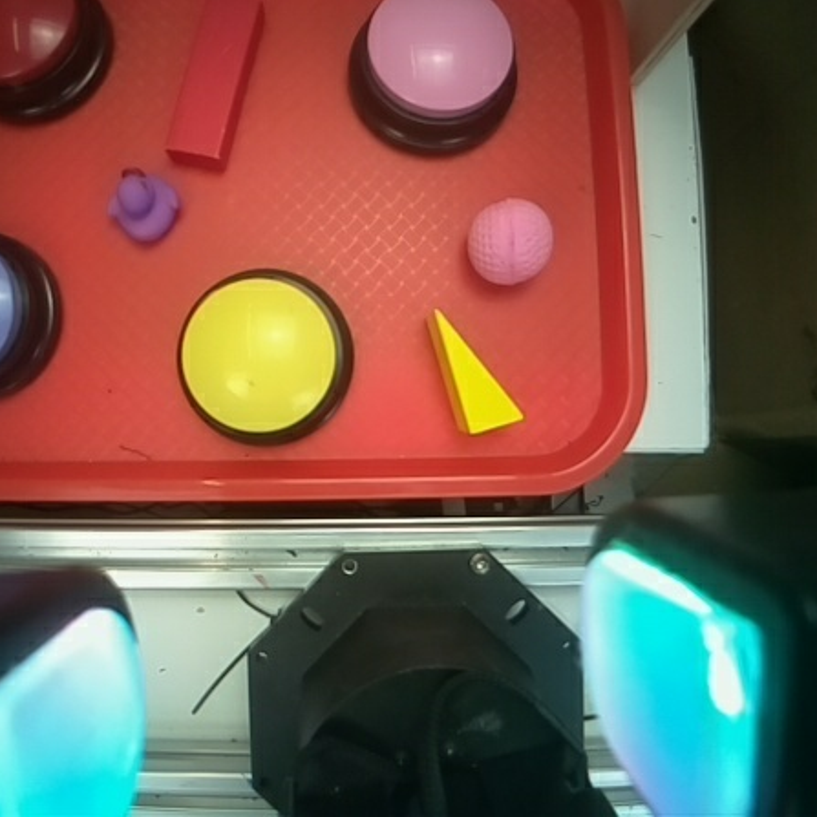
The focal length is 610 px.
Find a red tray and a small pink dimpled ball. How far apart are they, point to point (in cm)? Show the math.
Red tray: pixel (339, 472), depth: about 29.9 cm
Small pink dimpled ball: pixel (510, 242), depth: about 27.6 cm
Offset in the image plane: about 13.5 cm
Depth offset = 29.9 - 27.6 = 2.3 cm
Distance = sqrt(offset in the image plane^2 + depth offset^2) = sqrt(13.5^2 + 2.3^2) = 13.7 cm
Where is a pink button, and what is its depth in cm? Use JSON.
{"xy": [439, 61], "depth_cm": 27.9}
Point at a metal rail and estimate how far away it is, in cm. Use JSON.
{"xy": [229, 541], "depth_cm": 30.1}
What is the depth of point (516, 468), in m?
0.299
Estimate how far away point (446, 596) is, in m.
0.264
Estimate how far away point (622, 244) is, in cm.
30.2
